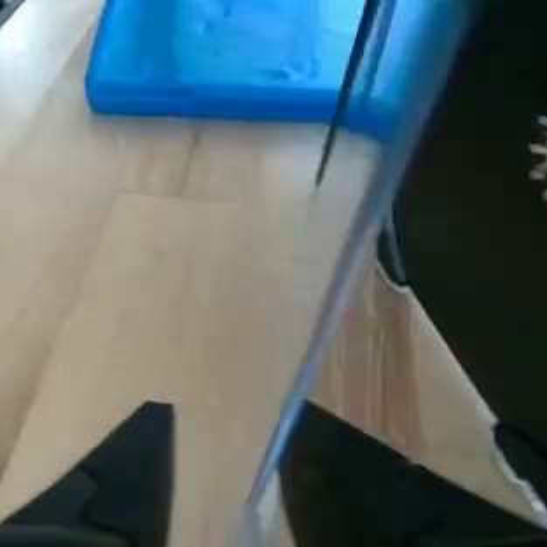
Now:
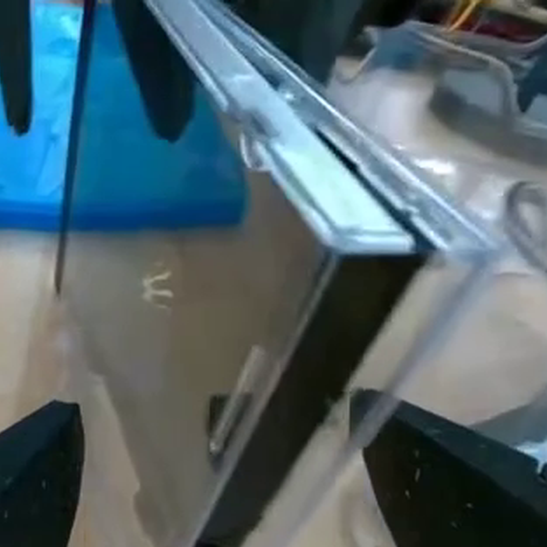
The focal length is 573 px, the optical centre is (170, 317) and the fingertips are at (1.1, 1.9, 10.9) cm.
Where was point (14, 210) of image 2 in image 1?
[296, 97]
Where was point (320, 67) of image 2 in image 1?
out of view
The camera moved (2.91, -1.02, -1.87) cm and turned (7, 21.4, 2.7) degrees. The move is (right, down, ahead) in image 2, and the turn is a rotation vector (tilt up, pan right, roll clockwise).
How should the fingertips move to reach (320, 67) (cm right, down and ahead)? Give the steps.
Match in image 1: out of view, so can't triangulate
Depth ~ 16.1 cm
Right of the camera = (x - centre x) * depth / focal length = (320 - 170) * 16.1 / 573 = 4.2 cm
Down from the camera = (y - centre y) * depth / focal length = (67 - 317) * 16.1 / 573 = -7.0 cm
Offset = (right, down, depth) - fingertips = (4.2, -7.0, 16.1) - (1.1, 1.9, 10.9) = (3.1, -8.9, 5.2) cm
Between the fingers? no
